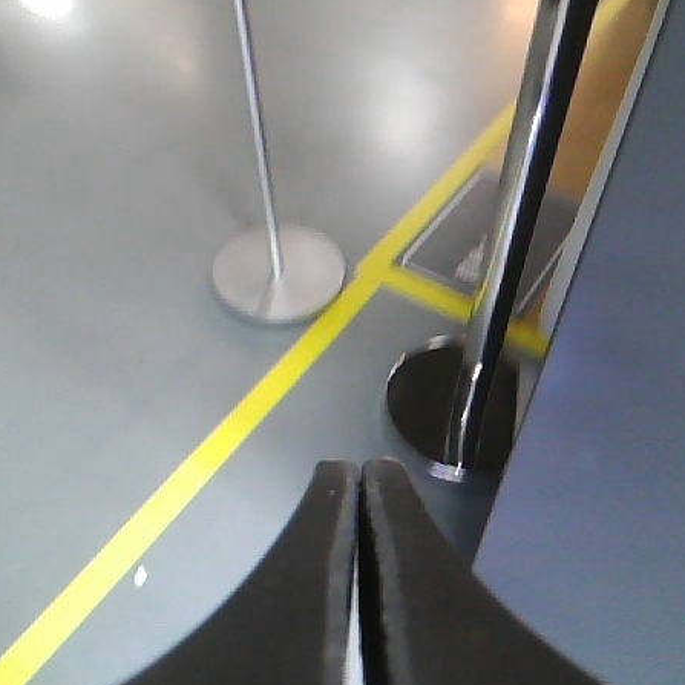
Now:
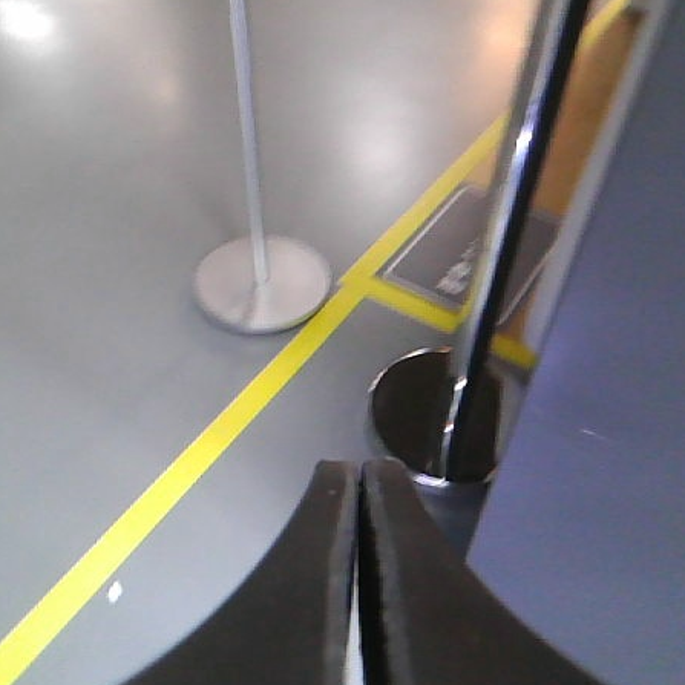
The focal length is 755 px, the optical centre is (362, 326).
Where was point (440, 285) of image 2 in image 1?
[457, 273]
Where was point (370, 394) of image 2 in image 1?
[386, 384]
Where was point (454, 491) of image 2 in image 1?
[470, 478]
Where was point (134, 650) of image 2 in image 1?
[158, 637]
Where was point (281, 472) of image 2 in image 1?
[299, 462]
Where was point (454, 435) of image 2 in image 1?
[469, 425]
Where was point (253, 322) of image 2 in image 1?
[270, 313]
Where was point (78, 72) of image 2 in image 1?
[95, 61]
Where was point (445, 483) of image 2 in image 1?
[461, 471]
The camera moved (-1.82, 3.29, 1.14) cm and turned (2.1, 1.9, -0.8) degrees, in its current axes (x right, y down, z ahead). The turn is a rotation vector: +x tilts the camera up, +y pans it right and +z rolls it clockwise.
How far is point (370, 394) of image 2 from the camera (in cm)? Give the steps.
Same point in image 1: (386, 384)
Lens distortion: small
Corrected for the turn = (386, 384) rotated by (-2.1, -1.9, 0.8) degrees = (360, 412)
Parallax in y = 412 - 394 = 18 px
Pixels from centre = 412 - 326 = 86 px
Depth = (focal length * move down - pixels from centre * move ahead) / parallax = (755 * 3.29 - 86 * 1.14) / 18 = (2483.95 - 98.04) / 18 = 2385.91 / 18 = 132.6 cm
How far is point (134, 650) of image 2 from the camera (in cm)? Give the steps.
Same point in image 1: (158, 637)
Lens distortion: small
Corrected for the turn = (158, 637) rotated by (-2.1, -1.9, 0.8) degrees = (123, 670)
Parallax in y = 670 - 650 = 20 px
Pixels from centre = 670 - 326 = 344 px
Depth = (focal length * move down - pixels from centre * move ahead) / parallax = (755 * 3.29 - 344 * 1.14) / 20 = (2483.95 - 392.16) / 20 = 2091.79 / 20 = 104.6 cm
